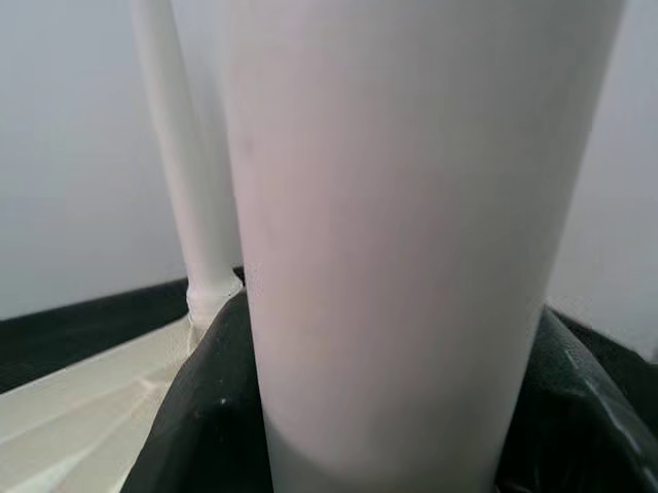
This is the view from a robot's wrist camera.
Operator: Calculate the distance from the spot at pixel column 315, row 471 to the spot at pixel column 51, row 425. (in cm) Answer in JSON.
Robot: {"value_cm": 30.0}
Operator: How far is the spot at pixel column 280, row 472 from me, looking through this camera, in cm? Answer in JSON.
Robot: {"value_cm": 6.1}
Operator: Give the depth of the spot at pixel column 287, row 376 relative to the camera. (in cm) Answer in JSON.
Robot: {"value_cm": 5.5}
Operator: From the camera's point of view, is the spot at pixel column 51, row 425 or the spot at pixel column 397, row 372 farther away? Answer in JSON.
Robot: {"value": "spot at pixel column 51, row 425"}
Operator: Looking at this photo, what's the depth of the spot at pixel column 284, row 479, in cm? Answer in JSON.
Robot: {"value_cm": 6.1}
